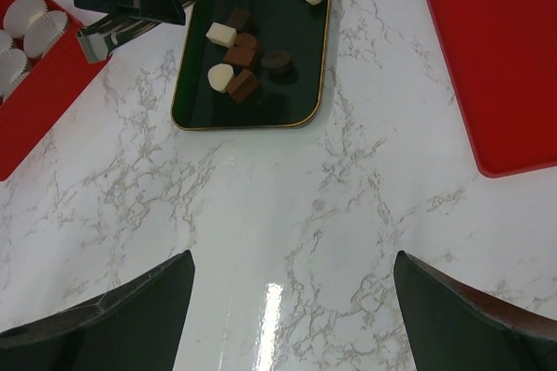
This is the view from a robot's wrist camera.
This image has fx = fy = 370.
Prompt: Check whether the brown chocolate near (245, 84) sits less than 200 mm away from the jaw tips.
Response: no

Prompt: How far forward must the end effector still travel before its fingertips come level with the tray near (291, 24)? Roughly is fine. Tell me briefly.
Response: Around 382 mm to go.

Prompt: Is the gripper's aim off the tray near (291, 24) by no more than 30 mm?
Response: no

